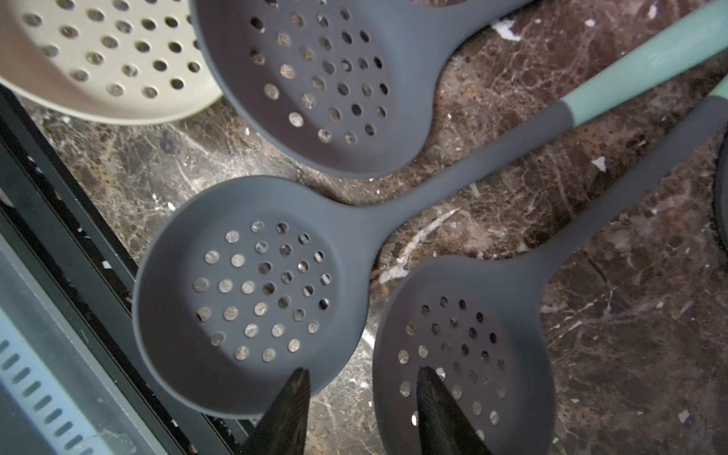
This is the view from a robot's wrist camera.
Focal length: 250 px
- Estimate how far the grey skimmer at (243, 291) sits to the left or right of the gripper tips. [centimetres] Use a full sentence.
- To line the gripper up with the grey skimmer at (243, 291), it needs to move 5.9 cm left.
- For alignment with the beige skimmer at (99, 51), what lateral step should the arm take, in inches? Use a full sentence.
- The sideways correction needed to align the end effector with the beige skimmer at (99, 51) is 4.7 in left.
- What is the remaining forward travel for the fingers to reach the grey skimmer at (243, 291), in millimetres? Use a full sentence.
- Projected onto the approach axis, the distance from the fingertips to the grey skimmer at (243, 291) comes to 39 mm.
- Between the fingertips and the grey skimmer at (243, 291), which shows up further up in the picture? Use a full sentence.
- The grey skimmer at (243, 291) is further up in the picture.
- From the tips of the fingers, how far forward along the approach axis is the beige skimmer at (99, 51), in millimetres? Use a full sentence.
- Looking down the gripper's axis, the fingertips are behind the beige skimmer at (99, 51) by 75 mm.
